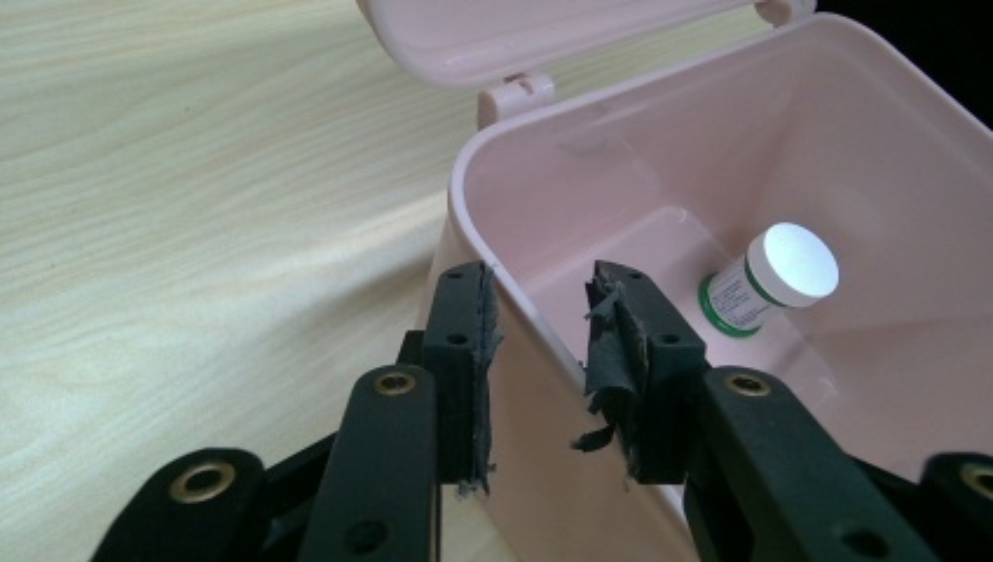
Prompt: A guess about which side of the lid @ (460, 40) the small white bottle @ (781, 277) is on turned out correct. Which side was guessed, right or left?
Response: right

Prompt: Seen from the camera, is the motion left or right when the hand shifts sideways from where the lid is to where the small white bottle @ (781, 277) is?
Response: right

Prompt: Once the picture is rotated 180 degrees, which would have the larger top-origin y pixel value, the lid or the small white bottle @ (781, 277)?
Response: the lid

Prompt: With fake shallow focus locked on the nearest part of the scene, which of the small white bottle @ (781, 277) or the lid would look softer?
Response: the small white bottle

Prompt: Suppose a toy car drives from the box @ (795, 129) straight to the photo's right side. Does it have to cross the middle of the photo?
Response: no

